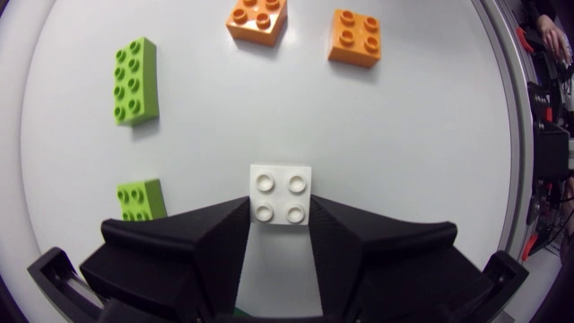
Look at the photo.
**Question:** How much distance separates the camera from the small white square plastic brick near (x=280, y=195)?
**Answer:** 11.2cm

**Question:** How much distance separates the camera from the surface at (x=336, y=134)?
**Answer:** 12.5cm

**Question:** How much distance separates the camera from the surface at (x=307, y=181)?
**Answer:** 11.2cm

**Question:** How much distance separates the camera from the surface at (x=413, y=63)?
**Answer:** 12.1cm

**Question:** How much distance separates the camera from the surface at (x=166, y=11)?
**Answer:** 13.2cm

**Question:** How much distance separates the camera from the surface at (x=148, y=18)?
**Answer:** 13.3cm

